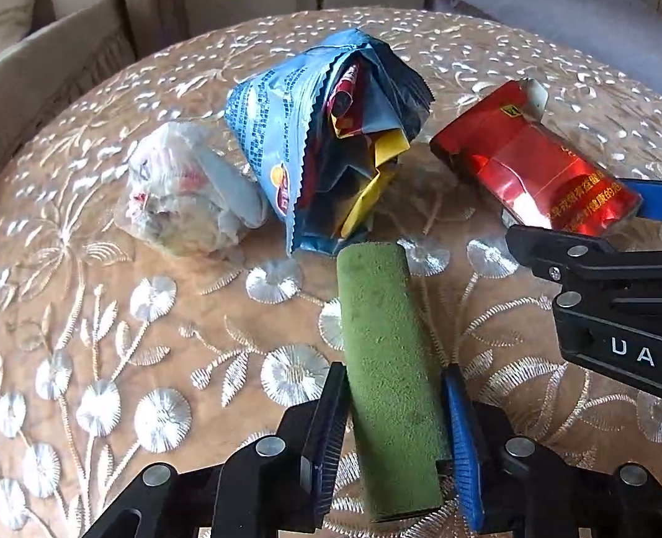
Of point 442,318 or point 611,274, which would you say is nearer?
point 611,274

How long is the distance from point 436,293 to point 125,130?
0.291 meters

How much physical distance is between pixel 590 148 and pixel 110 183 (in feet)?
1.075

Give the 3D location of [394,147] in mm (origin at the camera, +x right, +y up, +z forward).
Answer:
(20, 40, 121)

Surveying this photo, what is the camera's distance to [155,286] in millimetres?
163

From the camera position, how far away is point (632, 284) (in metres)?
0.079

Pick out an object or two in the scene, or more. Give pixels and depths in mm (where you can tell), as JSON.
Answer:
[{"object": "green fuzzy oblong roll", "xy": [390, 373], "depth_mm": 101}, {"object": "small knotted clear plastic bag", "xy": [184, 193]}]

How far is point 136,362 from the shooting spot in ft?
0.455

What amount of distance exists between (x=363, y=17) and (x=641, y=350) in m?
0.535

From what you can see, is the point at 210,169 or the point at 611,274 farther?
the point at 210,169

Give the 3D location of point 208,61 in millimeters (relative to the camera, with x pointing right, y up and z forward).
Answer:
(-146, 231, 370)

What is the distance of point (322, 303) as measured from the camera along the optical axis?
0.486 feet

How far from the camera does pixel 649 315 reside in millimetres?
65

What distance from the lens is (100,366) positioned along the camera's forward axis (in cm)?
13.9

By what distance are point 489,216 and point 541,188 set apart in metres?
0.038

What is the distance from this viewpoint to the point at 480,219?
0.170 metres

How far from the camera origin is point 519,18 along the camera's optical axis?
933 millimetres

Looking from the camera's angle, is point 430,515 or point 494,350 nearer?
point 430,515
